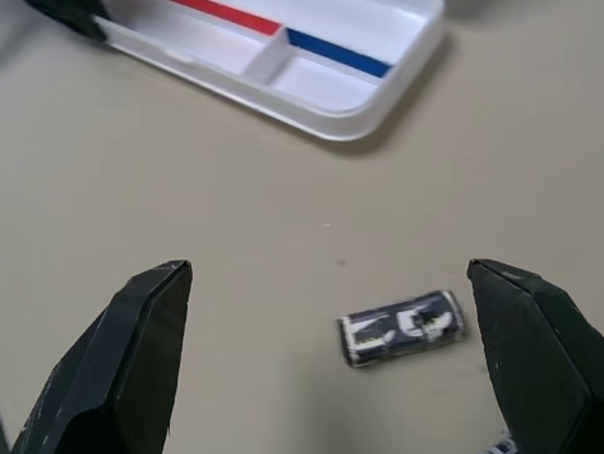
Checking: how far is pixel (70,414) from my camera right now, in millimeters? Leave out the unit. 71
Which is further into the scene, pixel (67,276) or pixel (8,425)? pixel (67,276)
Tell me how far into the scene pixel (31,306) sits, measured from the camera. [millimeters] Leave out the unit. 218
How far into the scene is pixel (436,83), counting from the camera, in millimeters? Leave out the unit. 244
